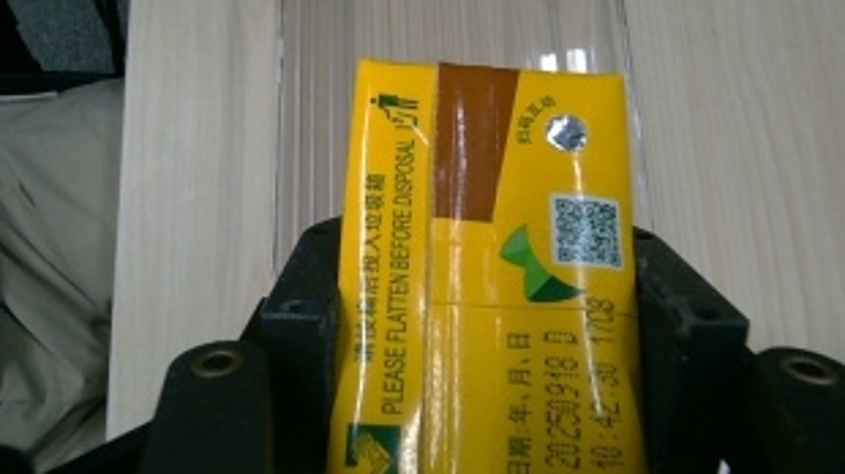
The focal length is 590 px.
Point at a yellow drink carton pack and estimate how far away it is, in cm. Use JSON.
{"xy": [486, 453], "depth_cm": 7.6}
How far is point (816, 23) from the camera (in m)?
0.372
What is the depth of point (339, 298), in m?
0.081
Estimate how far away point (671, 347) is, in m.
0.073
